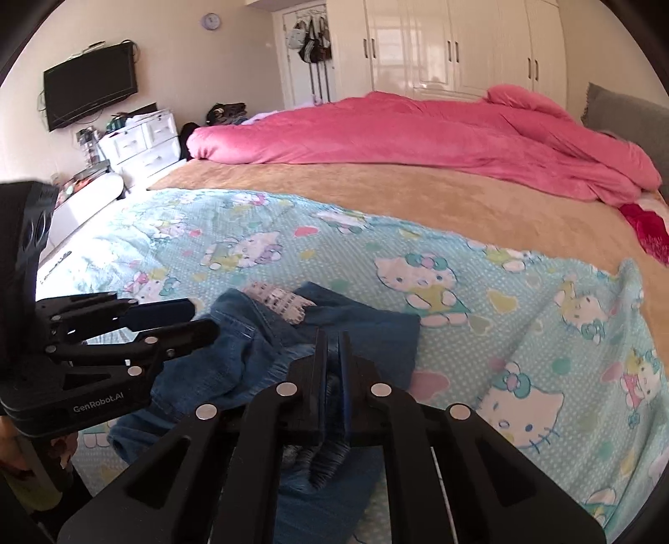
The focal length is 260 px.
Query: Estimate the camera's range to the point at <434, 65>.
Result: The point at <434, 65> sits about 1.624 meters away.
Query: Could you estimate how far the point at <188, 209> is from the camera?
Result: Maybe 0.500 meters.
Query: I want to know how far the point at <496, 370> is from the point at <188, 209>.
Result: Estimated: 0.610 meters.
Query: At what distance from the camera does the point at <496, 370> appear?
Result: 0.176 meters or so.
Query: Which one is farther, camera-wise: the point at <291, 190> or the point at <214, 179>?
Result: The point at <214, 179> is more distant.
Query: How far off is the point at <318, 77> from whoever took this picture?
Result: It's 2.530 meters away.
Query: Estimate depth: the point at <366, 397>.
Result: About 0.074 meters.
